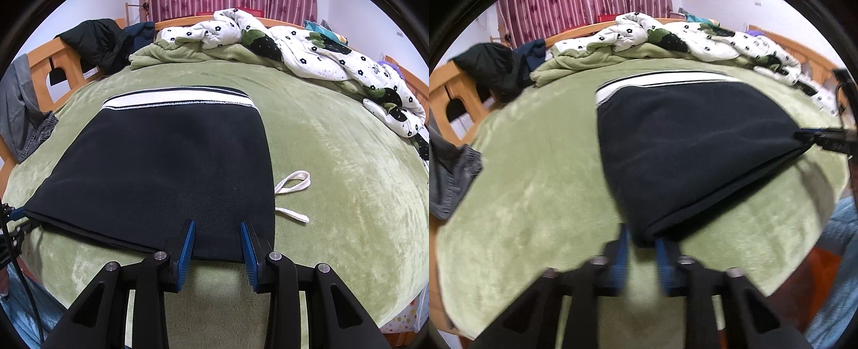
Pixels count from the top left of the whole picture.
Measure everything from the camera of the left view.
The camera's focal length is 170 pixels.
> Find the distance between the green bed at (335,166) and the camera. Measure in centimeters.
Depth: 21.3 cm.
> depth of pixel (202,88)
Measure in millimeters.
Estimated at 231 mm.
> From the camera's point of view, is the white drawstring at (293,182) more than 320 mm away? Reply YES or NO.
NO
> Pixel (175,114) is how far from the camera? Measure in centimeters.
Its depth is about 20.5 cm.
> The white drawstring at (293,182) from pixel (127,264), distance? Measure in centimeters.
21.6 cm
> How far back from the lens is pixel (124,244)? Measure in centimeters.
That's 11.4 cm.
